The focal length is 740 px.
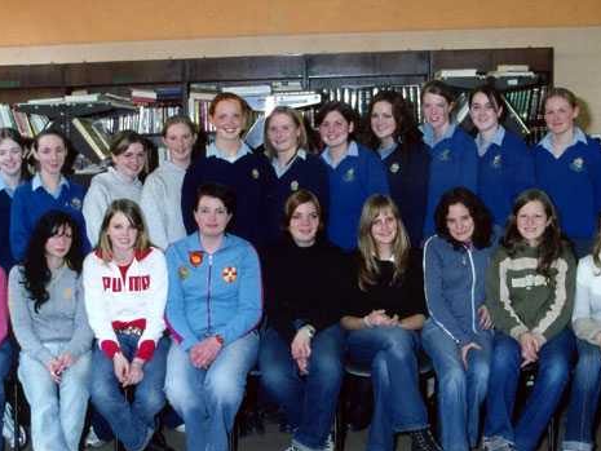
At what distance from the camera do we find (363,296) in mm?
3095

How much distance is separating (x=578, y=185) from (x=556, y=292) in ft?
2.07

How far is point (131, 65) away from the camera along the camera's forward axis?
230 inches

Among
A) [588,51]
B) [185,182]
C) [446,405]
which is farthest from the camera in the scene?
[588,51]

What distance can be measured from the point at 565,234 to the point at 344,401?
4.15 feet

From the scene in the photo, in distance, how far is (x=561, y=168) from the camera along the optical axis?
136 inches

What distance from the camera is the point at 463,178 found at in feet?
11.3

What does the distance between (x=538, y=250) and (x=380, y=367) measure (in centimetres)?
83

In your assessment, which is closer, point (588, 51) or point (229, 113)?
point (229, 113)

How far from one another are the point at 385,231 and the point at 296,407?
80 centimetres

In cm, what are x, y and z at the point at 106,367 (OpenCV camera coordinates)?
(-76, 55, 283)

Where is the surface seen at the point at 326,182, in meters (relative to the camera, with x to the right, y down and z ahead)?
(0.12, -0.20, 3.38)

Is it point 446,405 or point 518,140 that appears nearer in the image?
point 446,405

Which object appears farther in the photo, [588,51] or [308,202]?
[588,51]

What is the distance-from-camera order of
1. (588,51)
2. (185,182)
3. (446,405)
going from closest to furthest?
1. (446,405)
2. (185,182)
3. (588,51)

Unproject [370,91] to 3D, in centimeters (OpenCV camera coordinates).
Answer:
(51, -99, 545)

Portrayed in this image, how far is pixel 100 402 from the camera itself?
2.77 metres

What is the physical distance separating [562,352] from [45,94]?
4.61 metres

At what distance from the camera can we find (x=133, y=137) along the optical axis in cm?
354

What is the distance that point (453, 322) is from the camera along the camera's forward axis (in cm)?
301

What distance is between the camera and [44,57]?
604 centimetres

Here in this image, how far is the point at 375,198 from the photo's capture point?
311cm

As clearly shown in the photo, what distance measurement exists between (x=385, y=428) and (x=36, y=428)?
52.7 inches
